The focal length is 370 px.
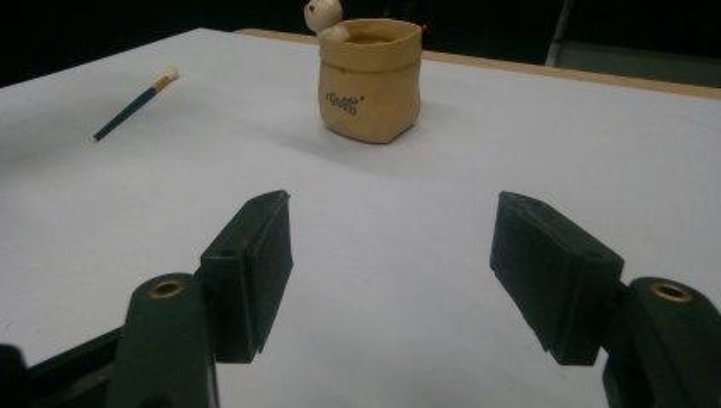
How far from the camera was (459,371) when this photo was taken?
14.8 centimetres

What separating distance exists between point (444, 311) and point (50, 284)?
0.208 m

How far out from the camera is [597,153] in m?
0.265

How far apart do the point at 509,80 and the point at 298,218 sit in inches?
11.15

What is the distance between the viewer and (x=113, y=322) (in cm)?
17.6

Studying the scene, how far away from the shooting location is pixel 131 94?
0.414 m

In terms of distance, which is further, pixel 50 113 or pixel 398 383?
pixel 50 113

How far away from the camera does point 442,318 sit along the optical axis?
0.548 feet

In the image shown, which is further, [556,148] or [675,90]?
[675,90]

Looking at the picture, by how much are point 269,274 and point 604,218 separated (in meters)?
0.207

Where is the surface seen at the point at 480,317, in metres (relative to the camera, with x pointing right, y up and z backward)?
(0.055, -0.051, -0.167)

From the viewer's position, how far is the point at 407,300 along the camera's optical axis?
0.177 metres

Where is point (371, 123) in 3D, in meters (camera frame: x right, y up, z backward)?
(0.009, 0.061, -0.279)

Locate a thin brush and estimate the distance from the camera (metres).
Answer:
[136, 102], 0.385 metres

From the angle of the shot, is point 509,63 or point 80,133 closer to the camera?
point 80,133

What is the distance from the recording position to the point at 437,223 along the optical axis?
217mm

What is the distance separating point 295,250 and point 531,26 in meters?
1.701

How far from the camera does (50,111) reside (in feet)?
1.276
